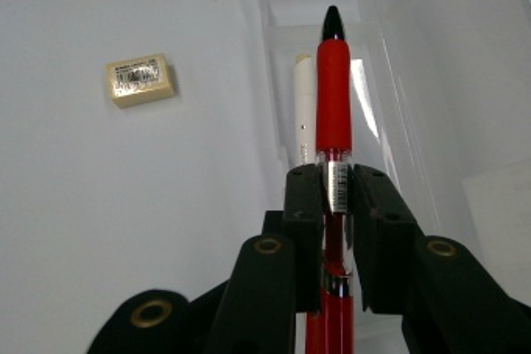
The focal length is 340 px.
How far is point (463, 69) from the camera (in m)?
0.204
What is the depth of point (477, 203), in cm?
15.6
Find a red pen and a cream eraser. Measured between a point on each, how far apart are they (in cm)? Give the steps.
Red pen: pixel (326, 334), depth ~ 8.2 cm
Cream eraser: pixel (136, 77), depth ~ 18.7 cm
Offset in the image plane ~ 13.3 cm
Depth offset = 18.7 - 8.2 = 10.5 cm
Straight-line distance = sqrt(offset in the image plane**2 + depth offset**2) = sqrt(13.3**2 + 10.5**2) = 16.9 cm
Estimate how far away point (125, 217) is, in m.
0.178
